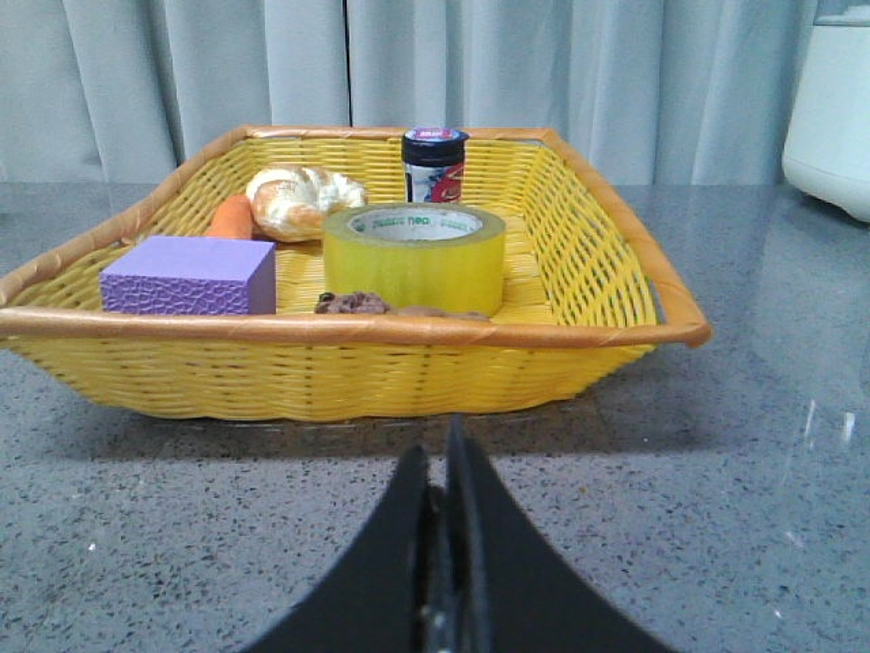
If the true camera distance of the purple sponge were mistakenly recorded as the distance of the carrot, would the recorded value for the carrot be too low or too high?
too low
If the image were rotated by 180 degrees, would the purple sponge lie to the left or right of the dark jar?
right
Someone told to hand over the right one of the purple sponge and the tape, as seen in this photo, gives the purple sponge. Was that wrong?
yes
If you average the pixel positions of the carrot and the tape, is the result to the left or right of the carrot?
right
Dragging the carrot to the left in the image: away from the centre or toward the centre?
away from the centre
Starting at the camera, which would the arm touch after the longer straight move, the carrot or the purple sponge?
the carrot
